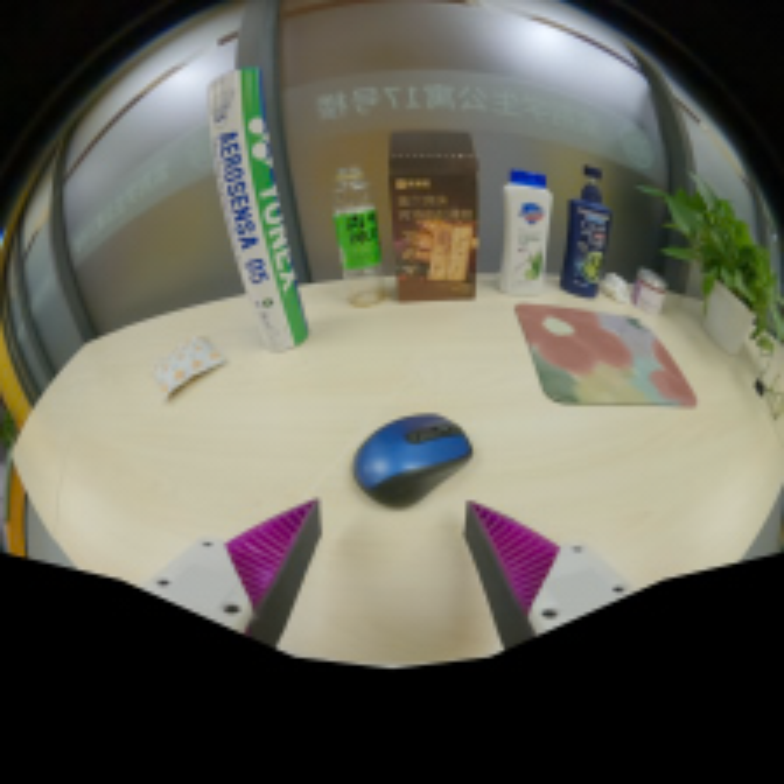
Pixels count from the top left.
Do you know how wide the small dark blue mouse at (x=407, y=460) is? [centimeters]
I'd put it at 5.2 cm.
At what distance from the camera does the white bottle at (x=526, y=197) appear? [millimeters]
The camera is 335 mm from the white bottle at (x=526, y=197).
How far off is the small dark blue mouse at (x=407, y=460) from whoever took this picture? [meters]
I'd say 0.205 m.
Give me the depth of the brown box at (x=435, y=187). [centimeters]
Depth: 32.5 cm.
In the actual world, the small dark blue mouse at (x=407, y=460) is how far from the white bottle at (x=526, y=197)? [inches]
That's roughly 15.2 in.
